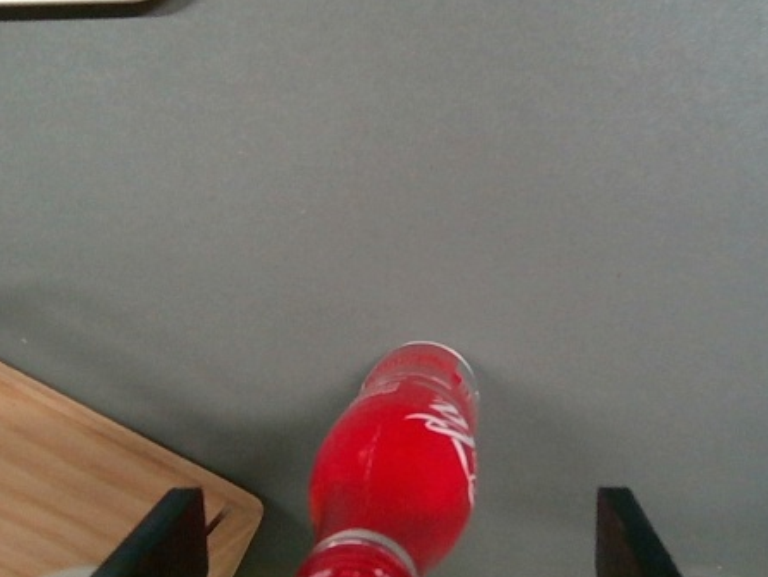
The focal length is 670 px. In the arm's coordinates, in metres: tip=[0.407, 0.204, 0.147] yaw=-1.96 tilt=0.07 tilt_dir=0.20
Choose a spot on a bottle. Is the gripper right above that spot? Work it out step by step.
Bottle: at (393, 498)
Going straight down, the gripper lands at: (406, 450)
Gap right in the picture: about -0.003 m
Gap up in the picture: about -0.010 m
Picture right, in the arm's axes = (cos(yaw), sin(yaw)) = (cos(-1.96), sin(-1.96)) = (-0.379, -0.925)
Picture up, in the arm's axes = (-sin(yaw), cos(yaw)) = (0.925, -0.379)
Move = gap right * picture right + gap up * picture up = -0.003 * (-0.379, -0.925) + (-0.010) * (0.925, -0.379) = (-0.008, 0.007) m
Target = tip + move = (0.407, 0.204) + (-0.008, 0.007) = (0.399, 0.211) m
Distance to move = sqrt((-0.008)^2 + 0.007^2) = 0.011 m
Lined up (within 0.02 m)? 0.011 < 0.02, so yes
